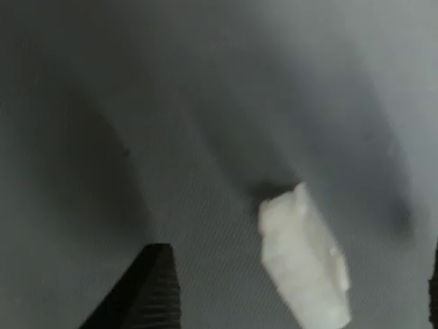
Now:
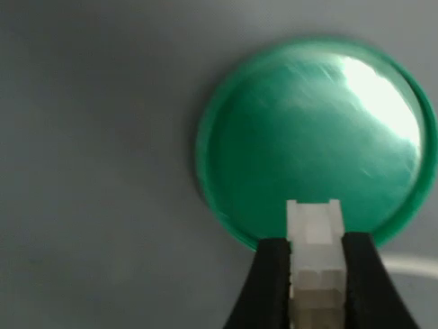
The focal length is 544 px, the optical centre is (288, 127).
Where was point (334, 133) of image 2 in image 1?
out of view
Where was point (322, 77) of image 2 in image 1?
out of view
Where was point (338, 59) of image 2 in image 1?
out of view
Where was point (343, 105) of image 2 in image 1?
out of view
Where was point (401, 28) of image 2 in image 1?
out of view
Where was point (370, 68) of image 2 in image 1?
out of view
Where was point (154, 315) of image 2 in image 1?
out of view
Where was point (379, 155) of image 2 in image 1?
out of view
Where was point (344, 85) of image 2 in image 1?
out of view
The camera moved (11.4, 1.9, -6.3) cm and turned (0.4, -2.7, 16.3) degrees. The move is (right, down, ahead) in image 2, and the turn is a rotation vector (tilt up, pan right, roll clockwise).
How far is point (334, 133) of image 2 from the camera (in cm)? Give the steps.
In image 1: out of view, so can't triangulate
Depth ≈ 19.6 cm
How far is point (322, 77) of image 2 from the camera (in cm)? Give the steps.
In image 1: out of view, so can't triangulate
Depth ≈ 18.9 cm
